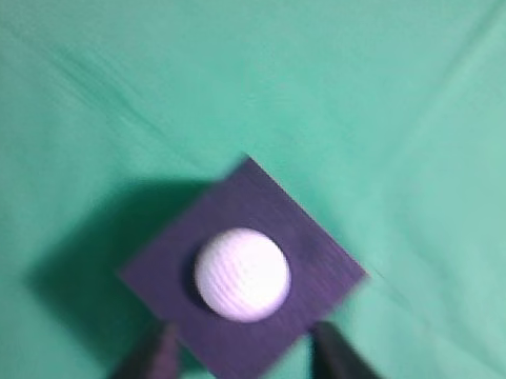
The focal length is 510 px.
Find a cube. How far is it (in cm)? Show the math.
Location: (318, 271)
Edges: (182, 212), (301, 335)
Apparent size = √((301 − 182)² + (335 − 212)²) = 171 px
Physical size ≈ 7.8 cm
Distance from the camera = focal length × physical size / apparent size = 510 × 7.8 / 171 = 23.3 cm
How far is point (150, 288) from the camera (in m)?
0.238
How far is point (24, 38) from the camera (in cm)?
34.3
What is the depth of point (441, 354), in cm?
31.8
